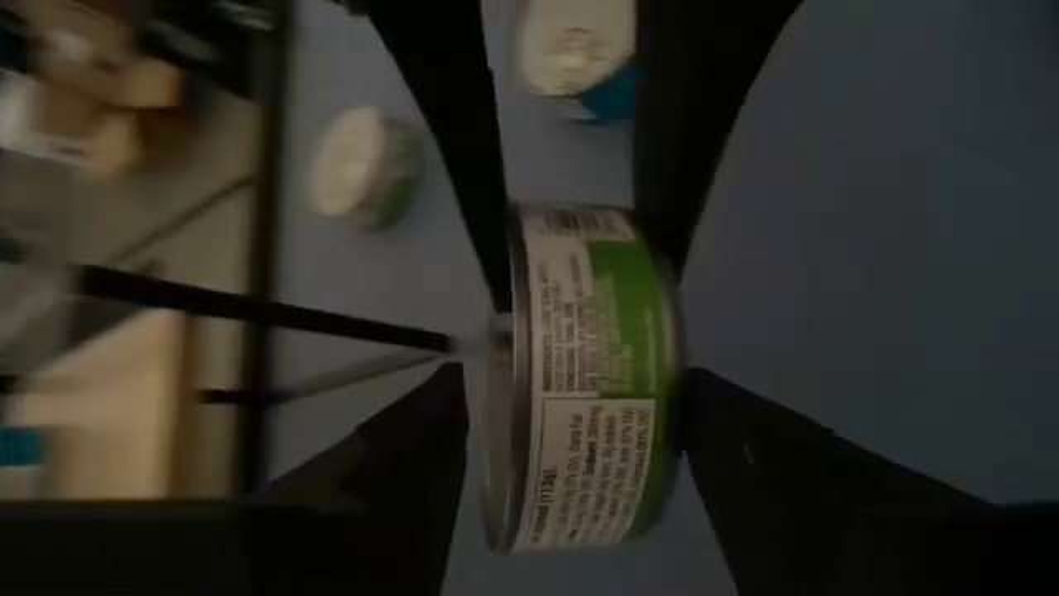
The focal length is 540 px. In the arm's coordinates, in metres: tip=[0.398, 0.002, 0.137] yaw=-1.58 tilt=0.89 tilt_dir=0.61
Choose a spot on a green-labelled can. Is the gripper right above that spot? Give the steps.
Green-labelled can: at (583, 373)
Spot straight below the gripper: (582, 396)
Offset right in the image ≈ 0.007 m
Offset up in the image ≈ 0.002 m
Image right, in the arm's axes = (cos(yaw), sin(yaw)) = (cos(-1.58), sin(-1.58)) = (-0.009, -1.000)
Image up, in the arm's axes = (-sin(yaw), cos(yaw)) = (1.000, -0.009)
Move = offset right × image right + offset up × image up = 0.007 × (-0.009, -1.000) + 0.002 × (1.000, -0.009) = (0.002, -0.007) m
New position = tip + move = (0.398, 0.002) + (0.002, -0.007) = (0.400, -0.005) m
Length of the move = √(0.002² + (-0.007)²) = 0.007 m
Lined up (within 0.02 m)? 0.007 < 0.02, so yes
